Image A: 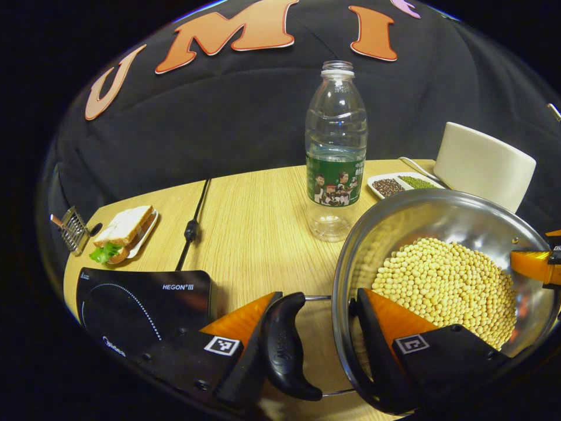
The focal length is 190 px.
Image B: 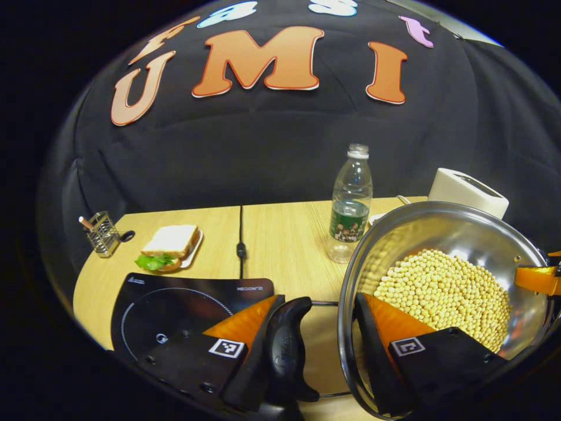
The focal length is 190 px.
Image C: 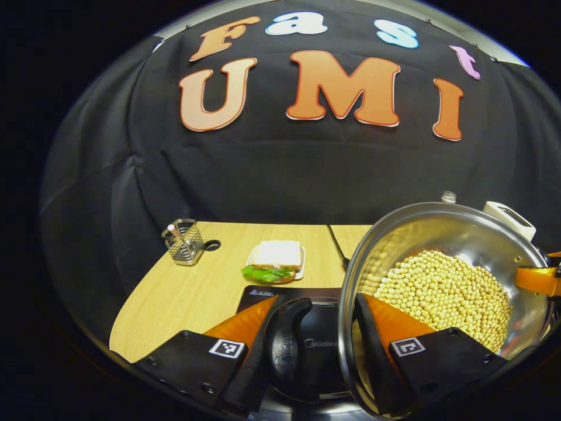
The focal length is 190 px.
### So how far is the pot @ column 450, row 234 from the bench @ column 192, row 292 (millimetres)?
approximately 482 millimeters

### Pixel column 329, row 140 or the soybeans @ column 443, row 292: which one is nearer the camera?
the soybeans @ column 443, row 292

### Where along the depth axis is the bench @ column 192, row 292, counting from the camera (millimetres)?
approximately 335 millimeters

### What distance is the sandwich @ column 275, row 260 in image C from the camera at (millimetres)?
approximately 384 millimeters

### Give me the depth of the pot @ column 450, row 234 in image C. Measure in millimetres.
approximately 165 millimeters

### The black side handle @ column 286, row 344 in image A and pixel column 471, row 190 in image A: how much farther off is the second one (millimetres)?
approximately 127 millimeters

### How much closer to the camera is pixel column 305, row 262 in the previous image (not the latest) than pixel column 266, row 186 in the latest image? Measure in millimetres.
262 millimeters

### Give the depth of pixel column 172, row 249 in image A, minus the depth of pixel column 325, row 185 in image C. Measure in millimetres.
-322 millimeters

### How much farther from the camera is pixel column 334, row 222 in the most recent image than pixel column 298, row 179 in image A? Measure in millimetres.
244 millimeters

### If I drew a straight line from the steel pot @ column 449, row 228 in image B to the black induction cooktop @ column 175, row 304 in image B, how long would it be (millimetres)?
approximately 393 millimeters

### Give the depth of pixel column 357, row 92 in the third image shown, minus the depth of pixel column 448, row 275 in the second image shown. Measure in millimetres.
253 millimeters

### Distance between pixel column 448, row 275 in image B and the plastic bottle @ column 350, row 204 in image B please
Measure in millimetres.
approximately 185 millimeters

